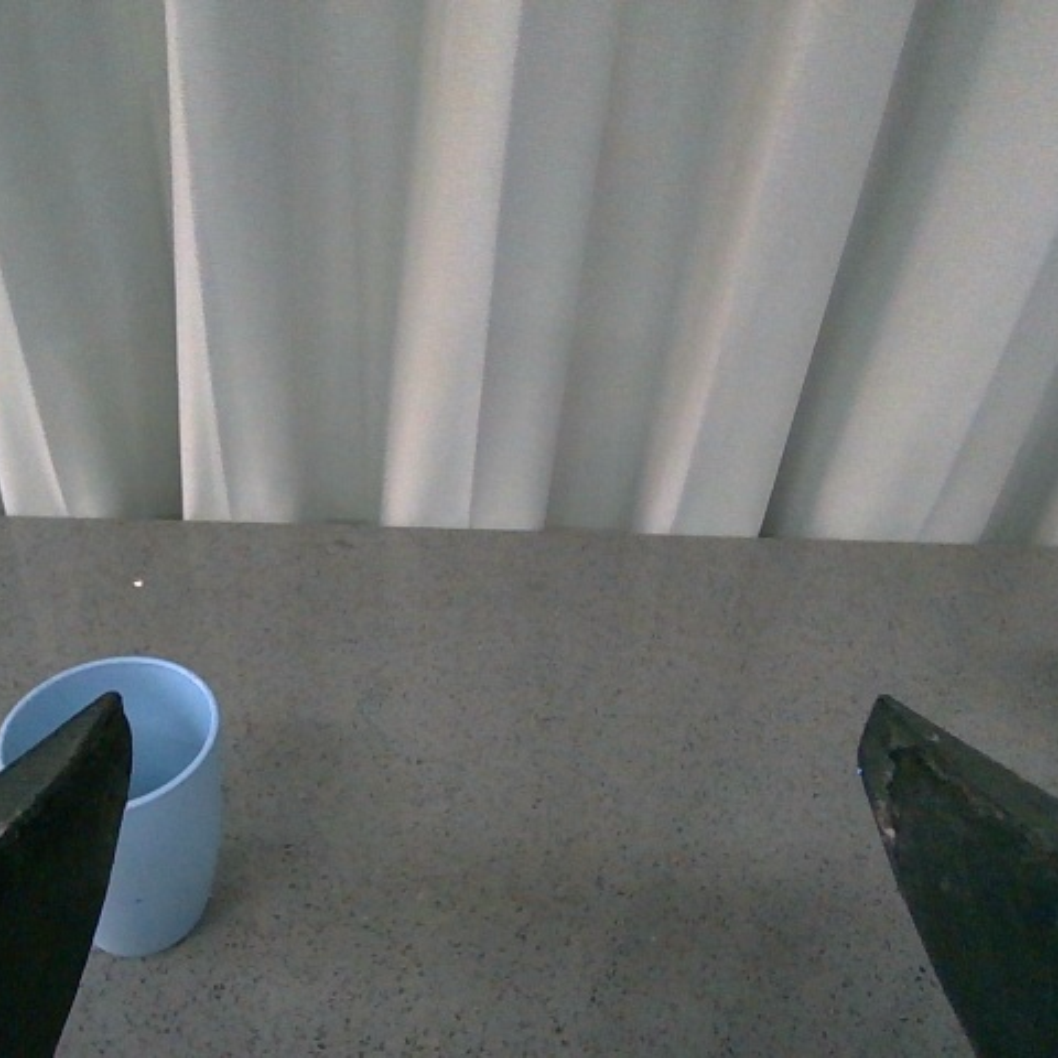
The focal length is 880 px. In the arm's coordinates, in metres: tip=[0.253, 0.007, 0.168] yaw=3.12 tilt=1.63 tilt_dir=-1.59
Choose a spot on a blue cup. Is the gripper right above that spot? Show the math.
Blue cup: pixel (159, 805)
Spot straight below the gripper: below the picture
Gap right in the picture ≈ -0.088 m
Gap up in the picture ≈ 0.146 m
Picture right, in the arm's axes = (cos(yaw), sin(yaw)) = (cos(3.12), sin(3.12)) = (-1.000, 0.022)
Picture up, in the arm's axes = (-sin(yaw), cos(yaw)) = (-0.022, -1.000)
Move = gap right · picture right + gap up · picture up = -0.088 · (-1.000, 0.022) + 0.146 · (-0.022, -1.000) = (0.085, -0.148) m
Goal = tip + move = (0.253, 0.007) + (0.085, -0.148) = (0.338, -0.141) m
Length of the move = √(0.085² + (-0.148)²) = 0.171 m
Lined up (within 0.02 m)? 0.171 ≥ 0.02, so no
